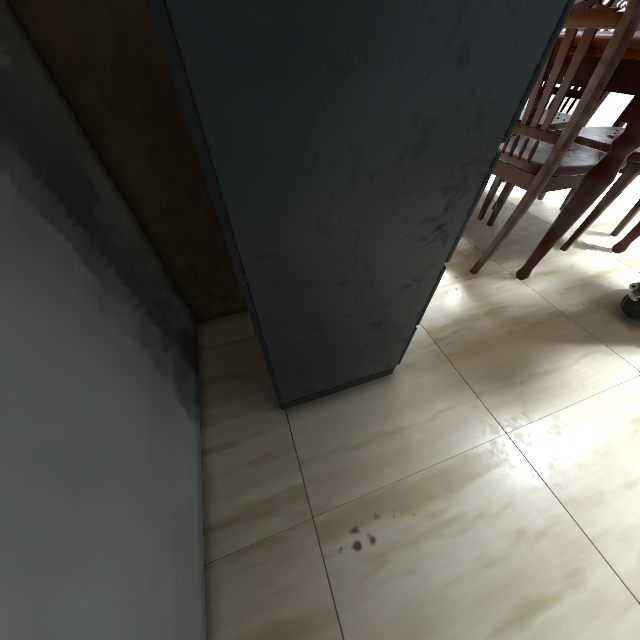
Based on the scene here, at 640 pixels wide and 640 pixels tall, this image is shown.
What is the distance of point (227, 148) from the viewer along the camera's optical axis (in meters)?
0.248

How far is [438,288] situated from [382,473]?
0.821 meters

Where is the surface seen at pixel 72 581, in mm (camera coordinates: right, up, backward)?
(-264, -279, -264)

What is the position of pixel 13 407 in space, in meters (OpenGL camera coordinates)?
(-0.311, -0.089, -0.251)

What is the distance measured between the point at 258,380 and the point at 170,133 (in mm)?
702

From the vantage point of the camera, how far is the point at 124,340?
1.548ft

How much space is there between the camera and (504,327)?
38.89 inches

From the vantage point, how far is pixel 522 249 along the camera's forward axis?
1.335 meters

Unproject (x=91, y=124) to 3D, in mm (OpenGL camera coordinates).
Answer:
(-477, 408, -517)

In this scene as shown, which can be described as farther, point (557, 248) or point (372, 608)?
point (557, 248)

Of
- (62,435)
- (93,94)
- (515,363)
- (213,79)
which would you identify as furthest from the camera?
(515,363)

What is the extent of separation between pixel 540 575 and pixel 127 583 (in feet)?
2.613

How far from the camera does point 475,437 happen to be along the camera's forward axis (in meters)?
0.723

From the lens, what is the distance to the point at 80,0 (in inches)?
16.22

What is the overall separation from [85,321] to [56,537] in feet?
0.890

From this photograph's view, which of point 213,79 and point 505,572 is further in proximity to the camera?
point 505,572

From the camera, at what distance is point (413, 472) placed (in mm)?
666

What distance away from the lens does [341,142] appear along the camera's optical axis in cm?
27.7

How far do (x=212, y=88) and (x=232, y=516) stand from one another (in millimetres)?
796

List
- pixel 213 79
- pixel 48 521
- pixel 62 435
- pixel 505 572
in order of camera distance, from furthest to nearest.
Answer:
pixel 505 572 → pixel 62 435 → pixel 48 521 → pixel 213 79

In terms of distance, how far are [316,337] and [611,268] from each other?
5.375ft

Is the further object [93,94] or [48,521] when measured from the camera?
[93,94]

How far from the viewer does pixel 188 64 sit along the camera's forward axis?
0.655ft
